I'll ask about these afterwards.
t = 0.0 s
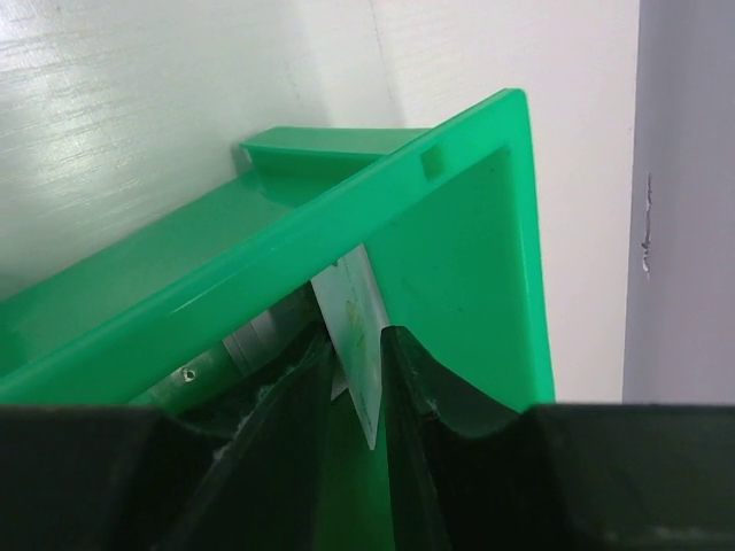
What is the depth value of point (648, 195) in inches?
15
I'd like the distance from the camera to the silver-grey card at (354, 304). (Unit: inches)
6
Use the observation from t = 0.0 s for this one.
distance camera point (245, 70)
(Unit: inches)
5
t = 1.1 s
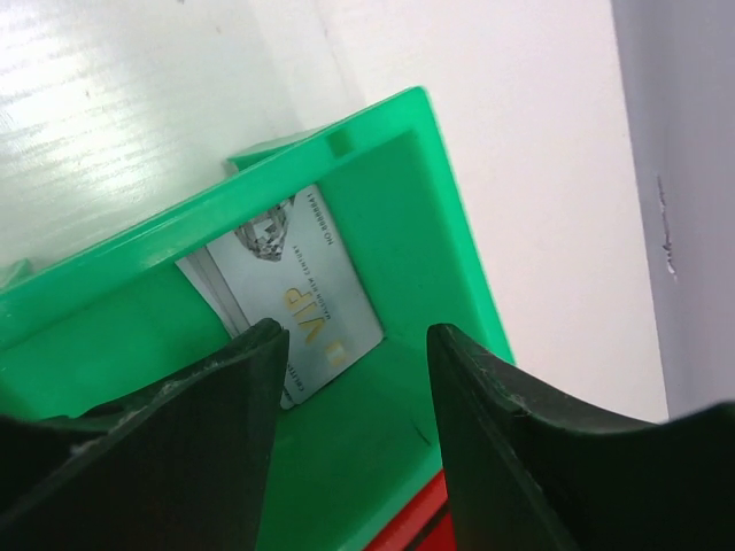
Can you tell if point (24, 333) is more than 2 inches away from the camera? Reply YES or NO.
YES
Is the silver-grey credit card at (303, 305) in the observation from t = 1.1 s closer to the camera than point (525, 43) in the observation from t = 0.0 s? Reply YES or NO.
YES
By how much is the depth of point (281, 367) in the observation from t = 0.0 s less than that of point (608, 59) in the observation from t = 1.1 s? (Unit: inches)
8
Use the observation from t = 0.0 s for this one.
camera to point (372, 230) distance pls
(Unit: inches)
3
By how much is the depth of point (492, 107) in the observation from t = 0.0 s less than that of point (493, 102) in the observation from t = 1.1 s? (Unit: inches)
7
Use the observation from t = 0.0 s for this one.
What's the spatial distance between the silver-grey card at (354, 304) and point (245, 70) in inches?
3
